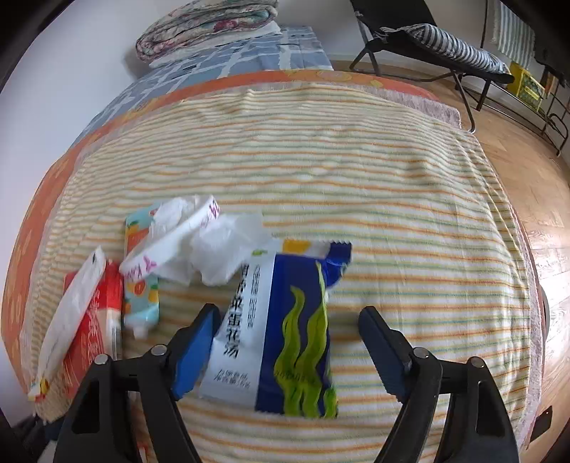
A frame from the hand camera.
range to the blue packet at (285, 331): 0.090 m
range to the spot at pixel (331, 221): 0.139 m
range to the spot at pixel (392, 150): 0.165 m
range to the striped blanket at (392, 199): 0.143 m
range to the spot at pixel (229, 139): 0.185 m
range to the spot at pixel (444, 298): 0.112 m
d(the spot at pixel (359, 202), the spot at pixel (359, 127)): 0.094 m
